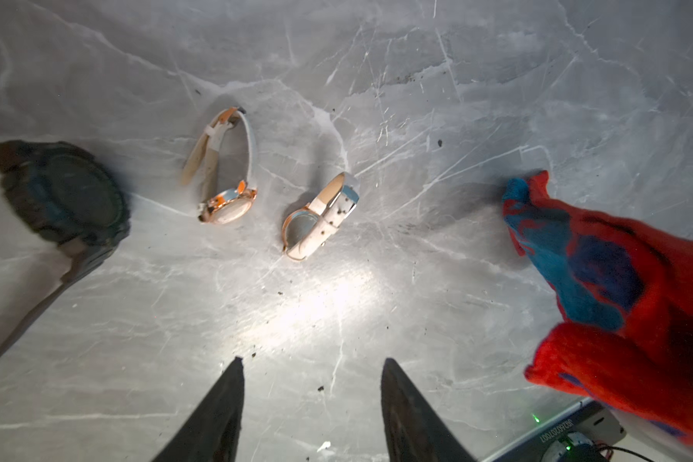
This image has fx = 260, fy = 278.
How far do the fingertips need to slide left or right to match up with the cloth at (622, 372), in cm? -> 13.3 centimetres to the right
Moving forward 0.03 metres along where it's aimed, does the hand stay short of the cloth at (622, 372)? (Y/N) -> N
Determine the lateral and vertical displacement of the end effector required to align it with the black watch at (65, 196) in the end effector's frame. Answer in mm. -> 115 millimetres to the left and 46 millimetres up
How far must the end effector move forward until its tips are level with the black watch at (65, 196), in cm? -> around 5.0 centimetres
